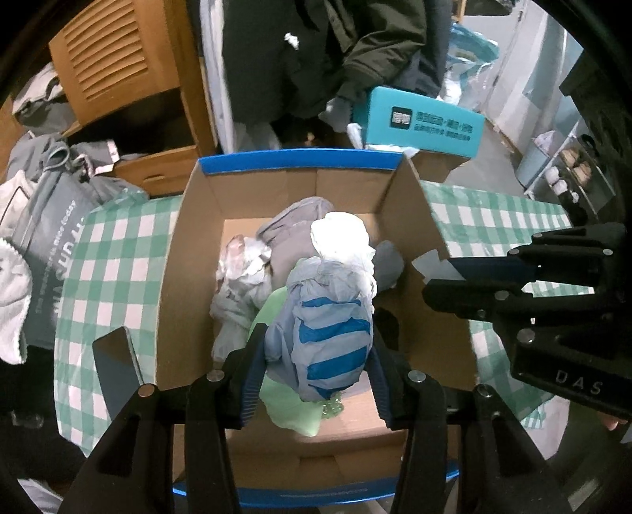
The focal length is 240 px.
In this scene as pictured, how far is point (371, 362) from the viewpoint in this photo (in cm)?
9.4

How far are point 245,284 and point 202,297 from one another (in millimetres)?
49

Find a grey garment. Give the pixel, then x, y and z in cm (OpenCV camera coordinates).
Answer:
(292, 229), at (-2.2, -3.7, 24.5)

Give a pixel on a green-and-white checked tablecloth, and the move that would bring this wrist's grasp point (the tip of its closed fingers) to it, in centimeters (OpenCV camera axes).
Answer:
(111, 257), offset (-32.1, -4.9, 15.2)

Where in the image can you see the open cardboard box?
[296, 162]

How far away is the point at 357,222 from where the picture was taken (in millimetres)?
122

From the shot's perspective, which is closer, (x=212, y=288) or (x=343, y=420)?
(x=343, y=420)

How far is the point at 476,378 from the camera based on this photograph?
0.13 meters

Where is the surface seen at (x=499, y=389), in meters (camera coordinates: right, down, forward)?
(0.252, 0.168, 0.226)

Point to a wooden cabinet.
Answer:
(119,59)

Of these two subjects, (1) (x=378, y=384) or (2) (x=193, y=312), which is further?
(2) (x=193, y=312)

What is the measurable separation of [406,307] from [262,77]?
49.1 cm

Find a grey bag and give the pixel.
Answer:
(51, 237)

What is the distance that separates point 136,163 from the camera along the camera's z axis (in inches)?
23.18

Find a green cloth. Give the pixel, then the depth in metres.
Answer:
(292, 407), 0.195 metres

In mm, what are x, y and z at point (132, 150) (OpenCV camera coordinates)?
(-672, -428, 630)

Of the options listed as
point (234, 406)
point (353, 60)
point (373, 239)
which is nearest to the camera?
point (234, 406)

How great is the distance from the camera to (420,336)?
0.717ft

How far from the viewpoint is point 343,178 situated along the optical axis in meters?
0.26

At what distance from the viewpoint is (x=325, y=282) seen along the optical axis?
10.1cm

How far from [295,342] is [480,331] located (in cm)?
29.6

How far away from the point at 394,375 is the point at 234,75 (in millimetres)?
558

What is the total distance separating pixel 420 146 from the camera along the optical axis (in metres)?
0.49
